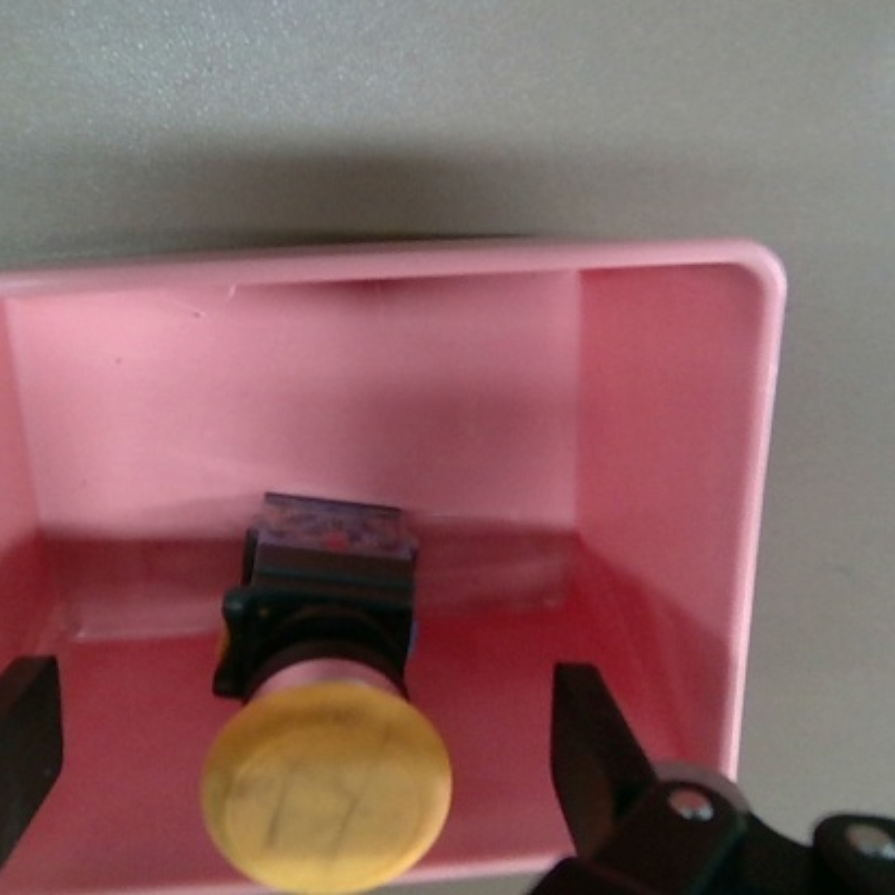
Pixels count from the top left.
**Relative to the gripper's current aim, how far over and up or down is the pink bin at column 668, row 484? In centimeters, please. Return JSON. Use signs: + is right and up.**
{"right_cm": 6.7, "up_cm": 4.0}

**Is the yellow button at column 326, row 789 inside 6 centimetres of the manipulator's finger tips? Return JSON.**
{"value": true}

